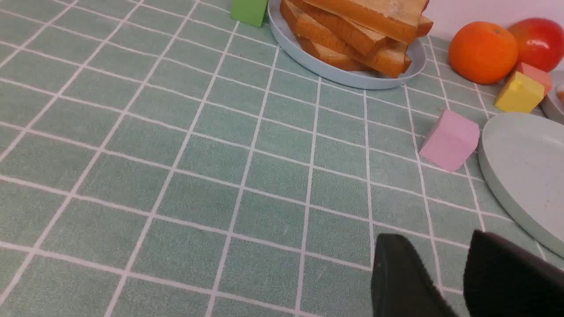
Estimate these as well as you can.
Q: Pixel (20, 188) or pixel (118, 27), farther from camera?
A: Pixel (118, 27), I'd say.
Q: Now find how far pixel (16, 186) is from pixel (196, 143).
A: About 0.115 m, straight-line.
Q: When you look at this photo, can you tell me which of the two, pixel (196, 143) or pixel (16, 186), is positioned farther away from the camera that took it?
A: Pixel (196, 143) sits farther back.
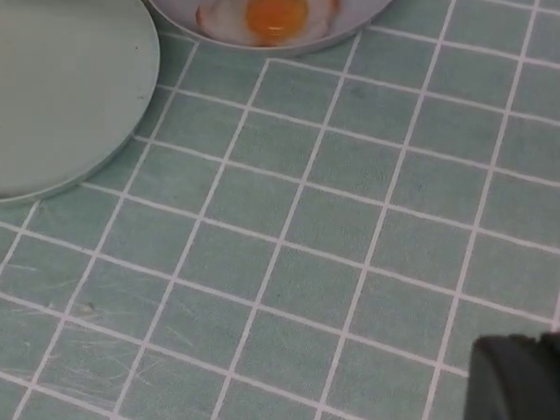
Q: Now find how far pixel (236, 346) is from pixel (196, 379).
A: About 0.027 m, straight-line.
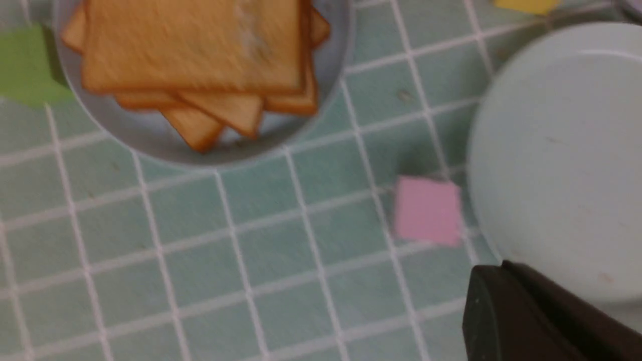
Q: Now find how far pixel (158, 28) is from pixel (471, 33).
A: About 0.203 m, straight-line.
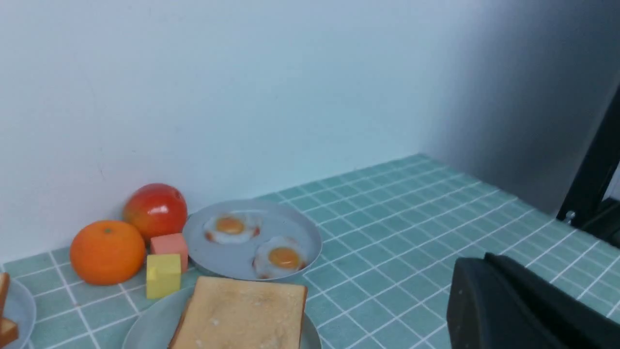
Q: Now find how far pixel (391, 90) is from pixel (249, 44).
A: About 0.337 m, straight-line.
